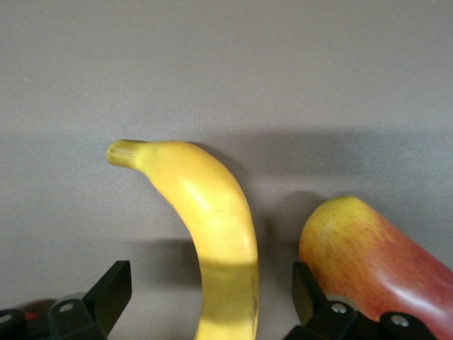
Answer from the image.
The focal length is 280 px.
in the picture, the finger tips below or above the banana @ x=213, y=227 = below
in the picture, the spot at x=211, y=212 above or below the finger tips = above
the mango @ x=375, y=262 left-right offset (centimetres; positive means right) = 8.1
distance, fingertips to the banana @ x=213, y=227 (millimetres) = 42
